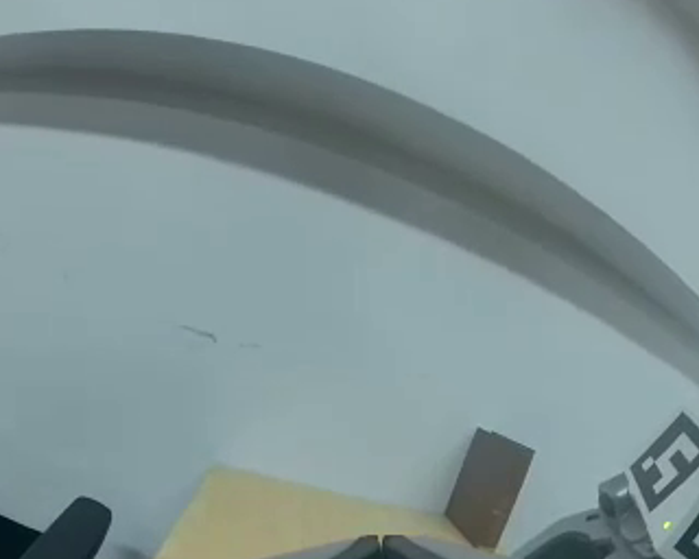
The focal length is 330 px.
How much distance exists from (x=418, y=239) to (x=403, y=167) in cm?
16.8

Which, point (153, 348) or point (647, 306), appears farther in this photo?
point (647, 306)

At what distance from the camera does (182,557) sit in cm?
25.9

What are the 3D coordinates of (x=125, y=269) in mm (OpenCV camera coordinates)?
(-434, -41, 601)

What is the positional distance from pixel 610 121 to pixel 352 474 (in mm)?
1063

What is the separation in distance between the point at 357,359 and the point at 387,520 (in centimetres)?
32.7

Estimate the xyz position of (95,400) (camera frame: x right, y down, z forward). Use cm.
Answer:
(-50.6, 20.3, 53.4)

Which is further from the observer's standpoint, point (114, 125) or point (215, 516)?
point (114, 125)

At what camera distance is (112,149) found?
646mm

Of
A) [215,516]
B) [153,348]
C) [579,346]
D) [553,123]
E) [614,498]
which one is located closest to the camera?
[614,498]

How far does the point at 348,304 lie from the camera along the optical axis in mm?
663

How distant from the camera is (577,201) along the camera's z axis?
2.140ft

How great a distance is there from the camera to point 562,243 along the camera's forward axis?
0.800 metres

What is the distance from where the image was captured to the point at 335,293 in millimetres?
662

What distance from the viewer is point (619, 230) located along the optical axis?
65.9 cm

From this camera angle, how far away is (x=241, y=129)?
70.0 cm

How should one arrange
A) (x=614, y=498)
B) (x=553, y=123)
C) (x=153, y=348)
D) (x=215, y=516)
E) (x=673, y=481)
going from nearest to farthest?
(x=673, y=481) < (x=614, y=498) < (x=215, y=516) < (x=153, y=348) < (x=553, y=123)

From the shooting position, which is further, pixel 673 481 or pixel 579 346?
pixel 579 346

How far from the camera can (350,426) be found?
0.611 m

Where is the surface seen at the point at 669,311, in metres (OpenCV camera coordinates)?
(1.073, 0.028, 0.852)

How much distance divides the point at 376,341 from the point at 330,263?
0.182 m

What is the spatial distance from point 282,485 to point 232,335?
0.309 m

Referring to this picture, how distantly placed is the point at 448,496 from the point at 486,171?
73.3cm
